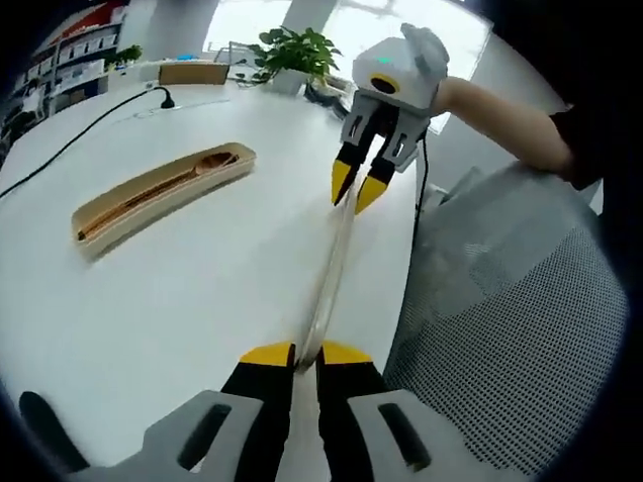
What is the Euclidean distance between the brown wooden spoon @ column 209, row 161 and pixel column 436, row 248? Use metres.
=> 0.327 m
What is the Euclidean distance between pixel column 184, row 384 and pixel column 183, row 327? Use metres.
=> 0.040 m
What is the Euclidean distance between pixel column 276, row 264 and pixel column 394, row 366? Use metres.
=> 0.153 m
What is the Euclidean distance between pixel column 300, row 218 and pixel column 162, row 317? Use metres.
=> 0.171 m
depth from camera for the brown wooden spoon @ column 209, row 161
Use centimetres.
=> 21.7 cm
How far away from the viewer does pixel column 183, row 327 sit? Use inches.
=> 4.5 in
